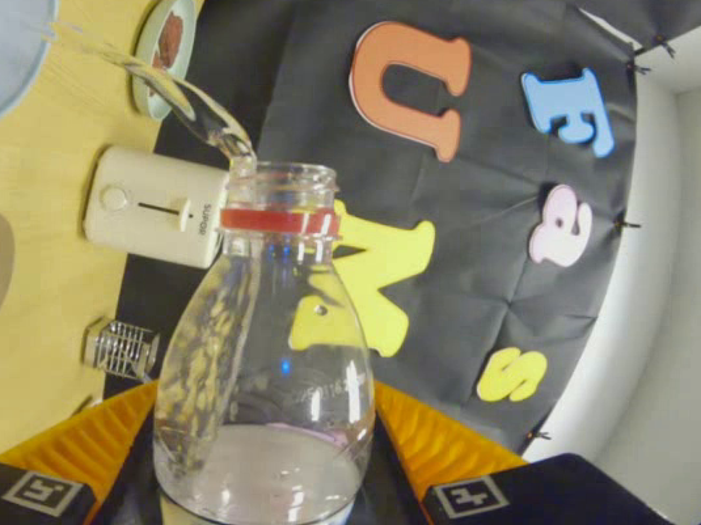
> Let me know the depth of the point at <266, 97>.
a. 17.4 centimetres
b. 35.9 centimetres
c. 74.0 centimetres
c
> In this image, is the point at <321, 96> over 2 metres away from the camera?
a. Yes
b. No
b
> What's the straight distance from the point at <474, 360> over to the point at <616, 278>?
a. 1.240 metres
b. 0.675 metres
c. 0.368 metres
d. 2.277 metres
b
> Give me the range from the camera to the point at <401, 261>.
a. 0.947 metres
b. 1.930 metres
a
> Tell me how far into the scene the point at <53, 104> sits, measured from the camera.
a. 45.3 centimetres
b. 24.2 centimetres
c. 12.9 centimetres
b
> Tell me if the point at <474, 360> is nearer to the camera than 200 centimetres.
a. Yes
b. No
a
